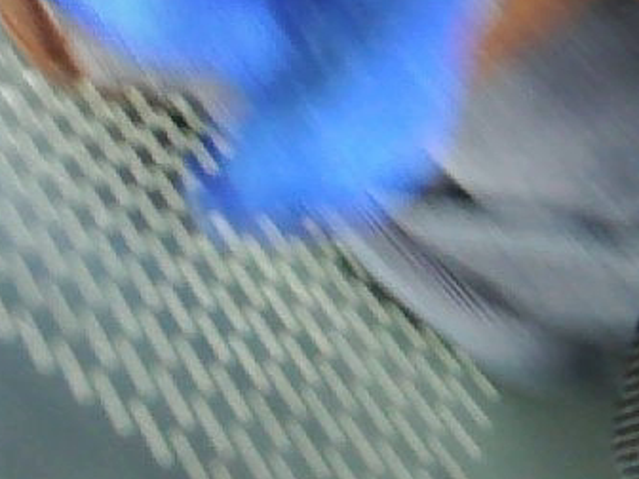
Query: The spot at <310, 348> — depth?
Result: 23.9 cm.
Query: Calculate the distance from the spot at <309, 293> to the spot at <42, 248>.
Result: 7.1 cm.
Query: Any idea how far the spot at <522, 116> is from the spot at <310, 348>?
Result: 7.7 cm.
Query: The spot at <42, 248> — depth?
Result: 21.8 cm.
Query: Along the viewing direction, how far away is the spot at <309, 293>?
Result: 25.0 cm.
